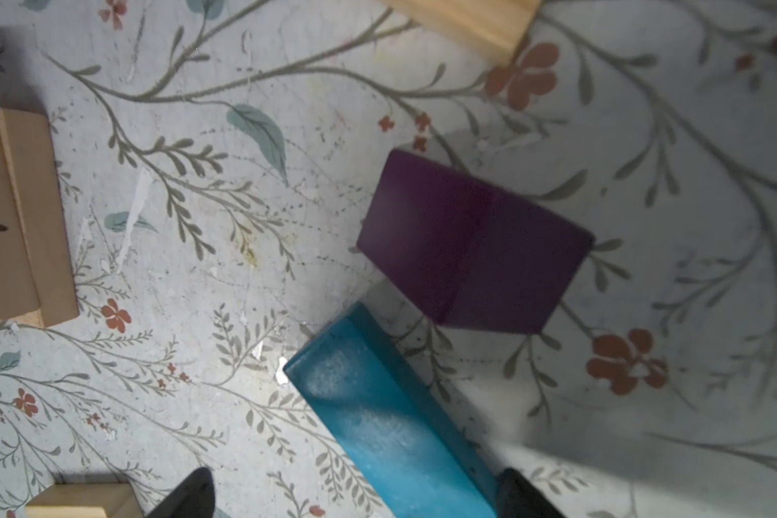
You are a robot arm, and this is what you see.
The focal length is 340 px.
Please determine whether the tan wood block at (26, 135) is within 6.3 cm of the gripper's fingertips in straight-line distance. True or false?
False
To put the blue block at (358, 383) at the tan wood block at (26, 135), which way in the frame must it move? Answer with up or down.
Up
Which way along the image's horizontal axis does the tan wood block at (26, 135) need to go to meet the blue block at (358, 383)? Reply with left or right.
Right
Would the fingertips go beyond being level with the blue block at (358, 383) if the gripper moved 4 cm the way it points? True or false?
True
